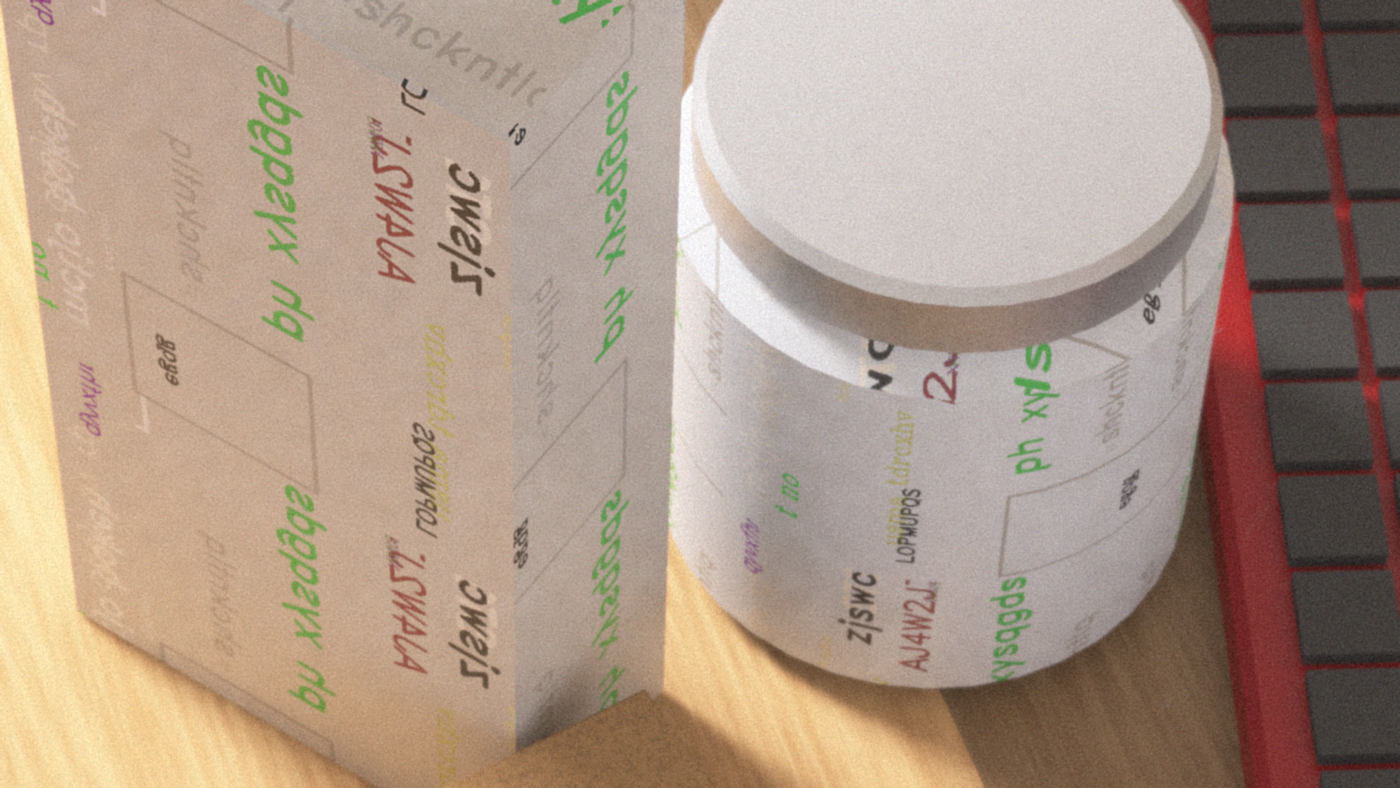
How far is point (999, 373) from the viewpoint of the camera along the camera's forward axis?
2.510ft

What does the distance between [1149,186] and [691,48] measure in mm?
168

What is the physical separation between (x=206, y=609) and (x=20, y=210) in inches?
4.30

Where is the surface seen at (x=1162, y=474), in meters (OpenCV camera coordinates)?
(0.072, 0.013, 0.810)

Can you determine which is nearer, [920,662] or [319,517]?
[319,517]

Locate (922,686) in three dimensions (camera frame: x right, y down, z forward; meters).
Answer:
(0.035, 0.047, 0.824)

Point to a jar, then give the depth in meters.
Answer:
(942, 323), 0.756 meters

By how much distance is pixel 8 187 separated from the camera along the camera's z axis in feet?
2.923

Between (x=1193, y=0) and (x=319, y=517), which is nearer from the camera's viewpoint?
(x=319, y=517)

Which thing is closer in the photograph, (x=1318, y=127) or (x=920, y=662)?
(x=920, y=662)

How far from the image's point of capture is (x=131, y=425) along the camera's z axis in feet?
2.567

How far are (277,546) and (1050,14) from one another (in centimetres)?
14.2

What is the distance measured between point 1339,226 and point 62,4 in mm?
257

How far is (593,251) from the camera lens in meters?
0.713

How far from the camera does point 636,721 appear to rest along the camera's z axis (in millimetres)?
781

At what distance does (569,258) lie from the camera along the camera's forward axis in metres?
0.707

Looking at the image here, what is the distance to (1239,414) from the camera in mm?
851

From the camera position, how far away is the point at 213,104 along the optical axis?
0.706 meters
